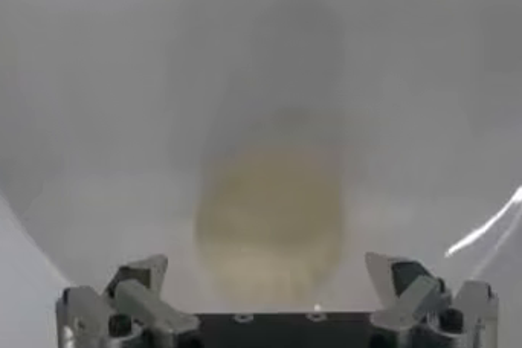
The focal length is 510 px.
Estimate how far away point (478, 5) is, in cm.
27.7
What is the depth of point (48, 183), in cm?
25.9
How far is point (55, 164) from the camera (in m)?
0.259
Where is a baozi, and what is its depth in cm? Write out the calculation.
Location: (270, 211)
Opposite edges: (270, 145), (270, 301)
Size in pixels = 301 - 145 = 156 px
Physical size ~ 8.9 cm
Depth = focal length * physical size / size in pixels = 510 * 8.9 / 156 = 29.1 cm
